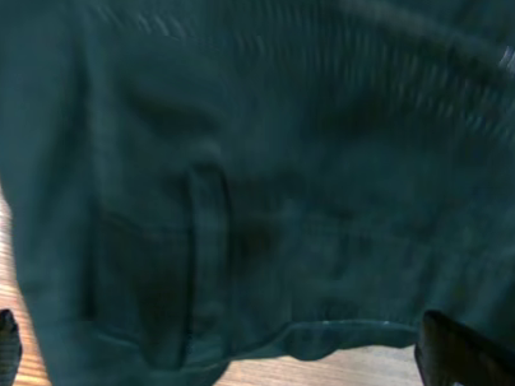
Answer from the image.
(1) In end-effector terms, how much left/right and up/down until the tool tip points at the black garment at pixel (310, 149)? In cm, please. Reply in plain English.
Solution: To aim the arm at the black garment, jog it 3.3 cm right and 1.7 cm up.
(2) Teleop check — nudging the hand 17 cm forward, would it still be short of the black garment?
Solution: no
